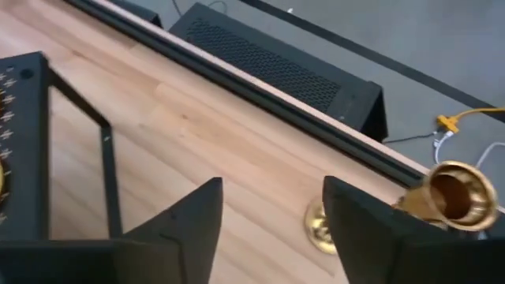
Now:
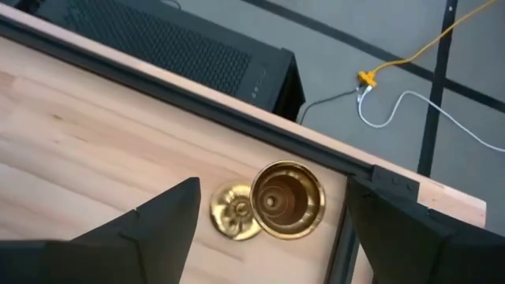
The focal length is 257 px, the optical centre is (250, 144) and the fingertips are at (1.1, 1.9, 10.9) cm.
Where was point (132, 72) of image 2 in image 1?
[253, 88]
